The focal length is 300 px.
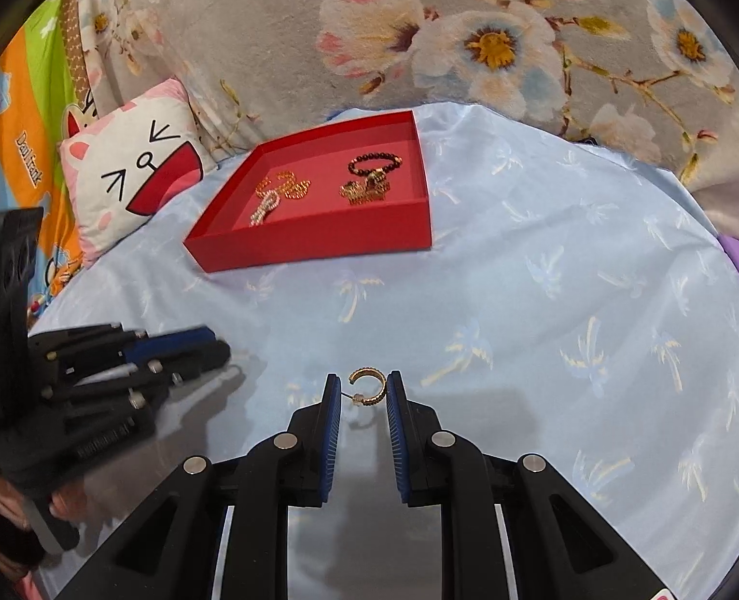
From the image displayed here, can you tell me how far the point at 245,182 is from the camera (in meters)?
0.37

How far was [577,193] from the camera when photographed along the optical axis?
0.25 meters

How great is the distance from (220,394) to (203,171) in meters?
0.54

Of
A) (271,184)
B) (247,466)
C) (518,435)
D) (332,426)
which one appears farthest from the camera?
(271,184)

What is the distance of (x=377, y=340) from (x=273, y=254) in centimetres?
13.6

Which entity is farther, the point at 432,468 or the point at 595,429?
the point at 595,429

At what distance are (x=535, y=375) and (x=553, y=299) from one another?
7.1 cm

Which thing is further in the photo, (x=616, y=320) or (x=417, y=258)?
(x=417, y=258)

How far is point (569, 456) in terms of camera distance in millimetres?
119

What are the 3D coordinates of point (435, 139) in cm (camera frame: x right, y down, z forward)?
(9.1, -22.1, 36.0)

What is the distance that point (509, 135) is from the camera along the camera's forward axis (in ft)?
1.02

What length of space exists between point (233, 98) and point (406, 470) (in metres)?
0.65

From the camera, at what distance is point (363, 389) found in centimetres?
17.3

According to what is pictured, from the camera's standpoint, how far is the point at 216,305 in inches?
9.87

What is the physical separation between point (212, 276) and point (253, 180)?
0.601ft

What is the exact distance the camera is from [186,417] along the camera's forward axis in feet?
0.57

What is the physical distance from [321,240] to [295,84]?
37.7cm

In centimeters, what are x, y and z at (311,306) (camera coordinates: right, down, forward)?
(-4.6, 0.5, 23.1)

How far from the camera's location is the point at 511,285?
209 millimetres

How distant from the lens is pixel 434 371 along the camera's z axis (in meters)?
0.17

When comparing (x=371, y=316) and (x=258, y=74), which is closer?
(x=371, y=316)

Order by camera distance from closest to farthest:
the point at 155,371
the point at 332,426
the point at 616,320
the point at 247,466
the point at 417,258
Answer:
the point at 247,466
the point at 332,426
the point at 155,371
the point at 616,320
the point at 417,258

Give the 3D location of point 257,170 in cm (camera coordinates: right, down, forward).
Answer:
(-16.8, -19.7, 40.1)
